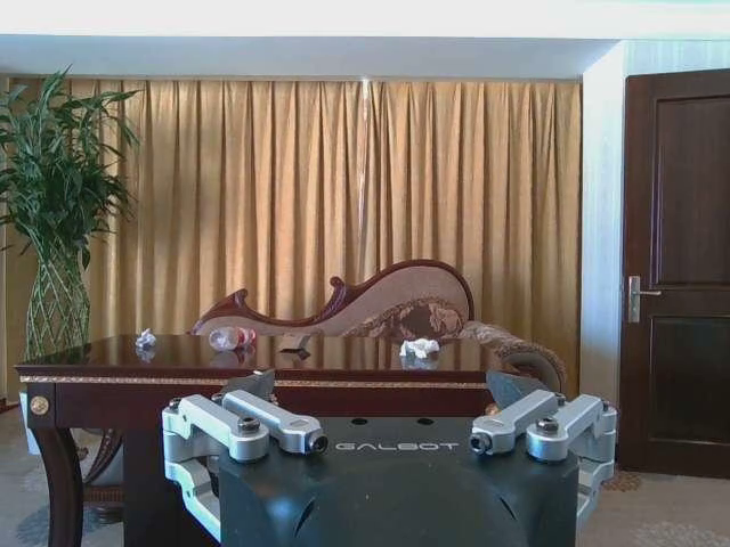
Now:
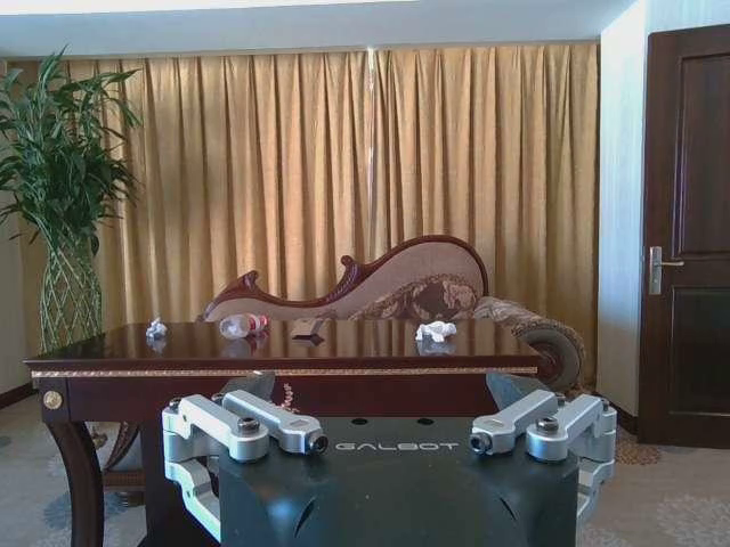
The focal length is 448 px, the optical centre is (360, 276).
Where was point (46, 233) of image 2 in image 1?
[38, 245]
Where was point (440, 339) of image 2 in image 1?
[423, 355]
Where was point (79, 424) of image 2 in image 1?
[64, 431]
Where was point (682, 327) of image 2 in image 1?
[660, 355]
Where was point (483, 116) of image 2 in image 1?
[471, 147]
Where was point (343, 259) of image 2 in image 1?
[333, 280]
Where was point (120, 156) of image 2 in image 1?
[115, 173]
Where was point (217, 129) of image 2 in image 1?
[213, 150]
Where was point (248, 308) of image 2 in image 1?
[236, 324]
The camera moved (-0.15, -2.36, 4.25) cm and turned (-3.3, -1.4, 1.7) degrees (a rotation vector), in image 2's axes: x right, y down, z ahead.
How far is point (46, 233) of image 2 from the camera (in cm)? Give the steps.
In image 1: (38, 245)
Lens distortion: small
Corrected for the turn = (38, 245) rotated by (3.3, 1.4, -1.7) degrees = (52, 229)
Shift in x = 52 - 46 = 6 px, too small to triangulate
Estimated depth ≈ 244.0 cm
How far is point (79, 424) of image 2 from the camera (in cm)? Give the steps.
In image 1: (64, 431)
Lens distortion: small
Corrected for the turn = (64, 431) rotated by (3.3, 1.4, -1.7) degrees = (89, 409)
Shift in y = 409 - 424 = -15 px
Pixels from centre = 409 - 276 = 133 px
Depth = (focal length × move down - pixels from centre × move ahead) / shift = (448 × (-2.36) - 133 × 4.25) / (-15) = (-1057.28 - 565.25) / (-15) = -1622.53 / (-15) = 108.2 cm
